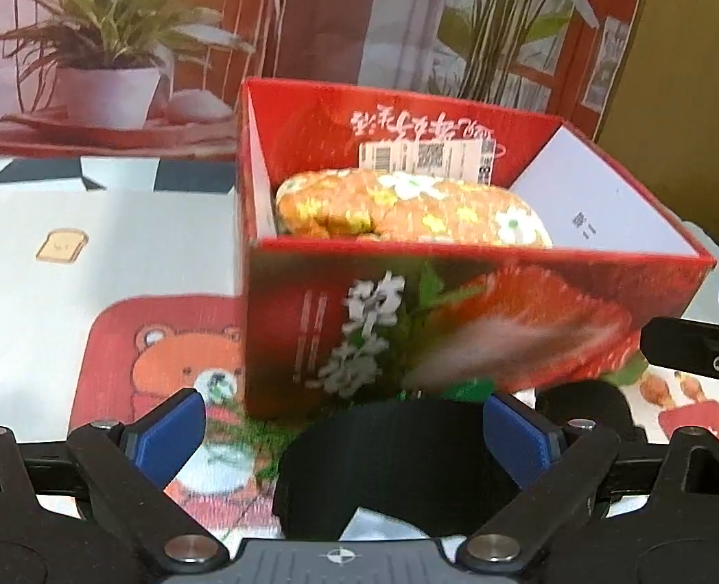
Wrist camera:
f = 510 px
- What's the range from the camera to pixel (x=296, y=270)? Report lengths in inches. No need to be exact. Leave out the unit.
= 9
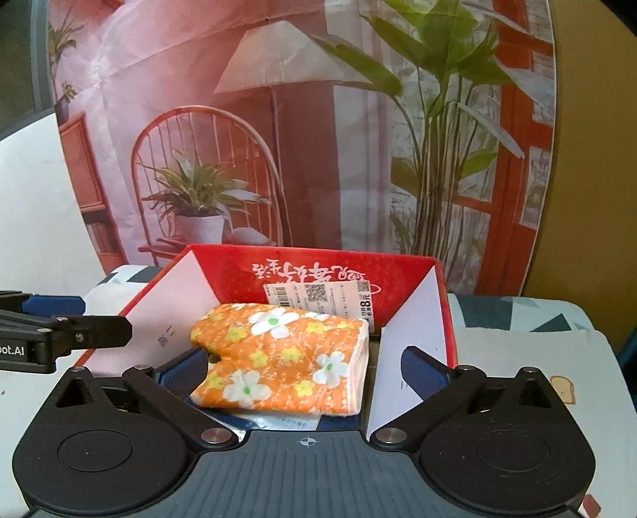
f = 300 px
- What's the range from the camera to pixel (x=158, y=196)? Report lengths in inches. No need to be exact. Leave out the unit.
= 25
